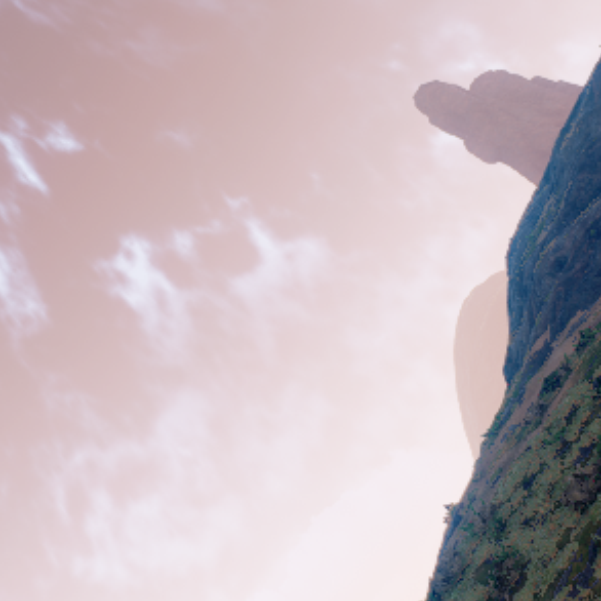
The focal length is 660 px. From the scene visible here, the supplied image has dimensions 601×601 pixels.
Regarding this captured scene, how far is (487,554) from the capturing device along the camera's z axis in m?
18.7

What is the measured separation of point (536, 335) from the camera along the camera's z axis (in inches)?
1522

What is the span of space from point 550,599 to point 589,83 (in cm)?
5239

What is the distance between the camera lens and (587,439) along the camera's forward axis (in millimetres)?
17953

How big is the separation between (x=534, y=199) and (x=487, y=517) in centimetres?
4830

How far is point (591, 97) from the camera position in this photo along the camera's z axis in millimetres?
50751

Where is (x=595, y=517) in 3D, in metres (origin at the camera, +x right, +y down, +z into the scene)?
(5.65, 4.16, 13.79)

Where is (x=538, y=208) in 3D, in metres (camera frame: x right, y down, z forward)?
(20.34, -8.29, 59.39)

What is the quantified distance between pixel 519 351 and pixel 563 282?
23.3 feet

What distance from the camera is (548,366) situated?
32.6 metres

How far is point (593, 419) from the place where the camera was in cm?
1888

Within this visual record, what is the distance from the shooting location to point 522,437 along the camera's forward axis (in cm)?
2811

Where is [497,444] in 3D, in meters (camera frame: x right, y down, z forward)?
(8.89, 6.48, 31.98)

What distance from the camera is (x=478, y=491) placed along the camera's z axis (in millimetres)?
27986

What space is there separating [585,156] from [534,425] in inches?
976

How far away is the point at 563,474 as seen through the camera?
17.8 m
